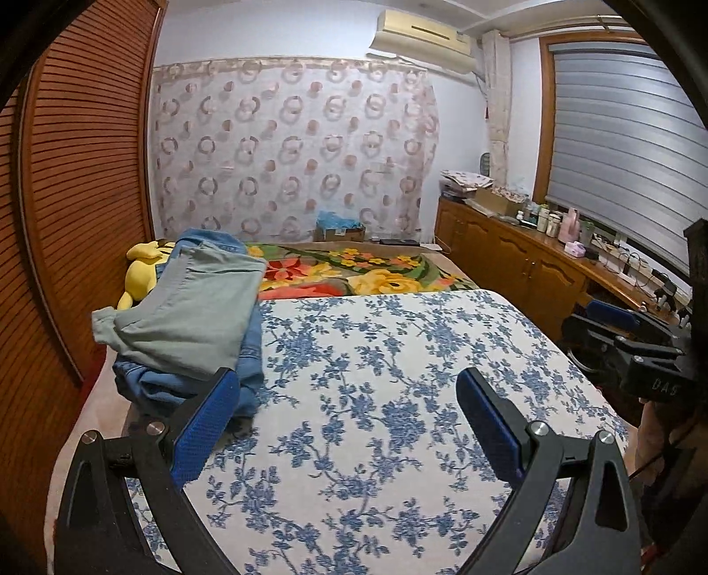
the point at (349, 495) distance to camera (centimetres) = 20.7
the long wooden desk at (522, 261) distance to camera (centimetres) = 140.0
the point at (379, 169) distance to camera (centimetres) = 198.9
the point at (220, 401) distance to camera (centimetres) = 9.1
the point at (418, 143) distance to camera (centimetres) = 191.2
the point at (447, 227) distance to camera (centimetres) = 216.6
